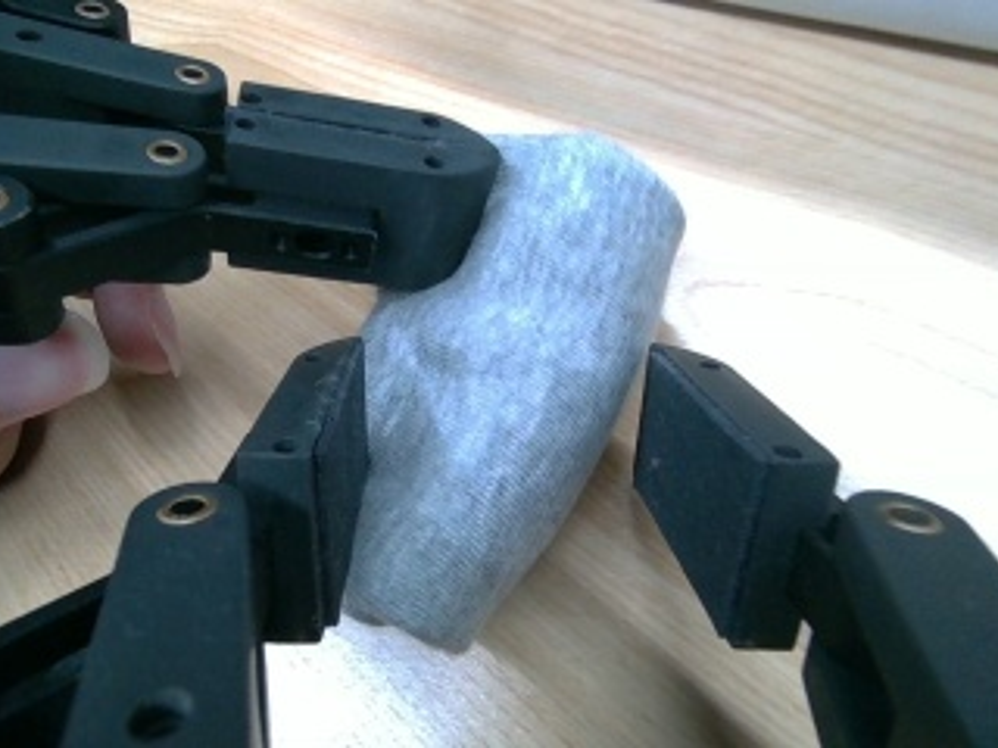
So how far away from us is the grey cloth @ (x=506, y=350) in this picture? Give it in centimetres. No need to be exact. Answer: 10
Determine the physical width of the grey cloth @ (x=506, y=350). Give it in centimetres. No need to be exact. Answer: 4
